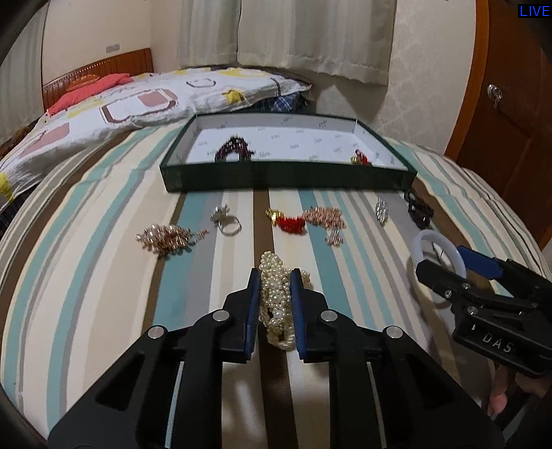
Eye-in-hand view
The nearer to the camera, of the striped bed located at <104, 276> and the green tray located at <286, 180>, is the striped bed.
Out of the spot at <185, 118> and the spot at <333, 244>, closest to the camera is the spot at <333, 244>.
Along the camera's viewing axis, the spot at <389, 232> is 20 cm out.
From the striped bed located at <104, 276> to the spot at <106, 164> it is 24 cm.
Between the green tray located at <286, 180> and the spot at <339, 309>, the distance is 15 cm.
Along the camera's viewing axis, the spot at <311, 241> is 19 cm out.
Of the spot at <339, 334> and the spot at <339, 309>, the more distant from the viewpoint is the spot at <339, 309>.
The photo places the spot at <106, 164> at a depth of 26 cm.
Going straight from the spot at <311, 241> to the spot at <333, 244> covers 2 cm.
